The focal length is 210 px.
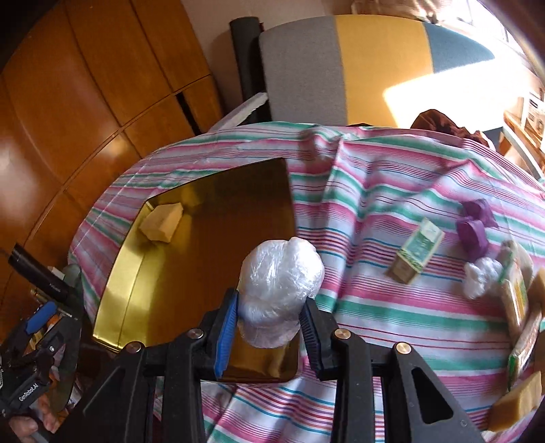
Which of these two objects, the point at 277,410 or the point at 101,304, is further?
the point at 101,304

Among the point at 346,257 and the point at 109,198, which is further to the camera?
the point at 109,198

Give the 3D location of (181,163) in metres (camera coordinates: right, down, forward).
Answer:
(-0.235, -0.203, 0.511)

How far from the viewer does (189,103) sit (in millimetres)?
947

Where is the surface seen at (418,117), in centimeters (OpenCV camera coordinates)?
(44.1, -35.6, 41.9)

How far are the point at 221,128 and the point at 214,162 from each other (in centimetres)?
29.2

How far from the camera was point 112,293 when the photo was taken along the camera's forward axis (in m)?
0.243

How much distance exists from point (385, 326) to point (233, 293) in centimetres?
15.0

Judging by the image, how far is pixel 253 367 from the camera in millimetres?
175

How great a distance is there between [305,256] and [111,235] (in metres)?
0.513

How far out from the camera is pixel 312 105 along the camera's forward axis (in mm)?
772

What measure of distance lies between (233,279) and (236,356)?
0.308ft

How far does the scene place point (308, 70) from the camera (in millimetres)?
660

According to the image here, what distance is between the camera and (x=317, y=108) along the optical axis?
0.767 m

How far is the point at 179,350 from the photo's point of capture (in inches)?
2.52

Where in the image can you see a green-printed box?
(417,250)

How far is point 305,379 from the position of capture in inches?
6.26

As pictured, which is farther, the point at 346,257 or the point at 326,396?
the point at 346,257

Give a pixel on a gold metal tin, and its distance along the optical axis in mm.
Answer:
(191, 273), 271 mm
